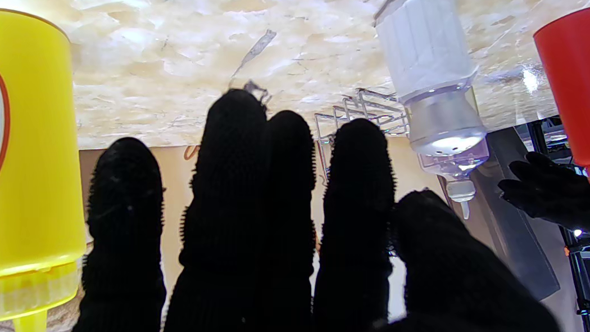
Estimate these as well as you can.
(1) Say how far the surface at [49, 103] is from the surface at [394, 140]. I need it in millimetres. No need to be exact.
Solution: approx. 639 millimetres
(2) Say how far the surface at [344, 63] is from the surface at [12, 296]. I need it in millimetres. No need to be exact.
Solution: approx. 252 millimetres
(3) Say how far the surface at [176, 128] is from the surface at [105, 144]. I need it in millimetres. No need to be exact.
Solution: approx. 93 millimetres
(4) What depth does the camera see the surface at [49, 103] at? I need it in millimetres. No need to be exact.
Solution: approx. 139 millimetres
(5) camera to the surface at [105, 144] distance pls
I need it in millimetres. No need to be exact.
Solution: approx. 362 millimetres
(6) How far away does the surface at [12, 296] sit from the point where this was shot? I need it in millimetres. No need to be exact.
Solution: approx. 115 millimetres
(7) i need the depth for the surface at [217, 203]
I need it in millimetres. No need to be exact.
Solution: approx. 77 millimetres
